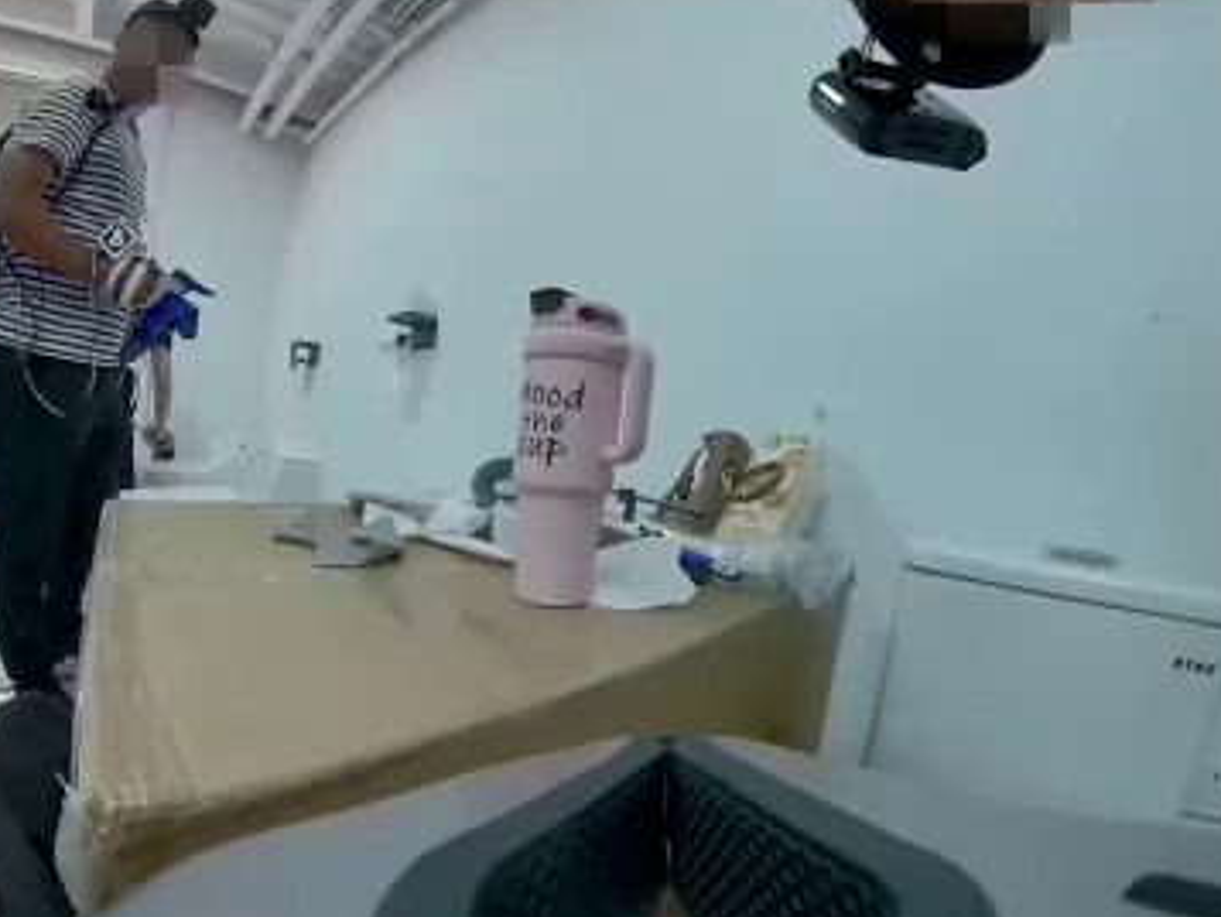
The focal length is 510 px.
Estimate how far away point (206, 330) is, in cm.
244.7
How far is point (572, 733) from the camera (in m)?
0.269
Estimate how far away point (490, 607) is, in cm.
39.8
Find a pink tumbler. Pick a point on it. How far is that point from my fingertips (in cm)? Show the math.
Where the fingertips would meet: pixel (701, 730), depth ~ 11.0 cm
Pink tumbler: pixel (566, 446), depth ~ 41.2 cm
Ahead = object depth - fingertip depth = 41.2 - 11.0 = 30.2 cm
Right of the fingertips ~ -8.9 cm
Down from the fingertips ~ -9.1 cm
Straight-line distance = sqrt(ahead**2 + right**2 + down**2) = sqrt(30.2**2 + (-8.9)**2 + (-9.1)**2) = 32.8 cm
